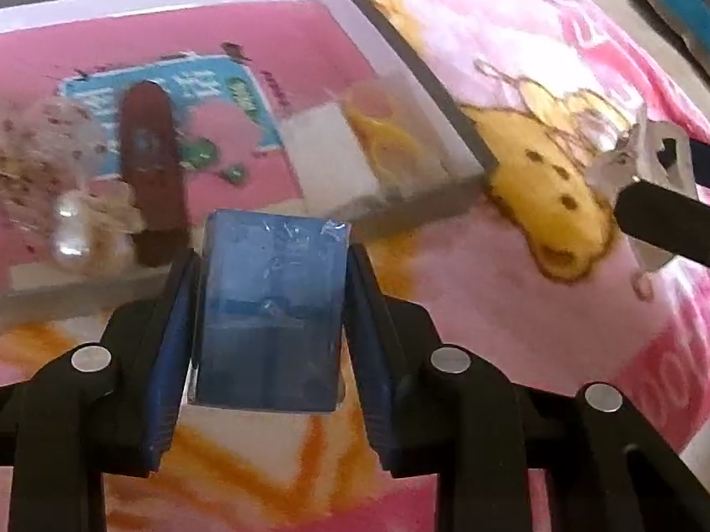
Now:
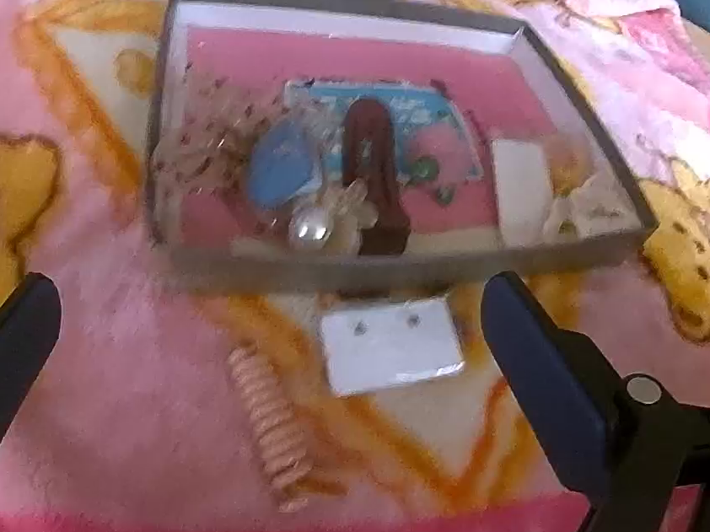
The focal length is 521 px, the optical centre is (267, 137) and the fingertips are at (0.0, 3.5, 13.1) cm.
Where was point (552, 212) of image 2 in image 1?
[366, 170]
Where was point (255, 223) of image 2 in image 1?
[26, 247]
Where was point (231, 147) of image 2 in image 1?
out of view
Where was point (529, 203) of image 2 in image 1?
[337, 166]
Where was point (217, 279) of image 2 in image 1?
out of view
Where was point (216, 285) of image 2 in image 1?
out of view
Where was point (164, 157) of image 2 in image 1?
out of view
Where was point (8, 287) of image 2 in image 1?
out of view
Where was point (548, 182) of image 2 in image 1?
[357, 138]
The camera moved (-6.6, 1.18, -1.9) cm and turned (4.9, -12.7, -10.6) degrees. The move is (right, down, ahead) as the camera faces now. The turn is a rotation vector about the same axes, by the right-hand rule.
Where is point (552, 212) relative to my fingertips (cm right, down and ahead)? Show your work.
In image 1: (366, 170)
Lens distortion: too large to triangulate
Depth by eye ≈ 27.3 cm
Right of the camera ≈ 16.9 cm
Down from the camera ≈ 4.4 cm
From the fingertips = (right, down, depth) − fingertips = (16.9, 4.4, 27.3) − (0.0, 3.5, 13.1) = (16.9, 0.9, 14.2) cm
If I closed now, would that point be between the fingertips? no
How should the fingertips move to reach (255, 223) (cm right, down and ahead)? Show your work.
In image 1: (26, 247)
Lens distortion: too large to triangulate
Depth by eye ≈ 25.6 cm
Right of the camera = (x − centre x) × depth / focal length = (255 − 267) × 25.6 / 521 = -0.6 cm
Down from the camera = (y − centre y) × depth / focal length = (223 − 137) × 25.6 / 521 = 4.2 cm
From the fingertips = (right, down, depth) − fingertips = (-0.6, 4.2, 25.6) − (0.0, 3.5, 13.1) = (-0.6, 0.7, 12.5) cm
If I closed now, would that point be between the fingertips? no
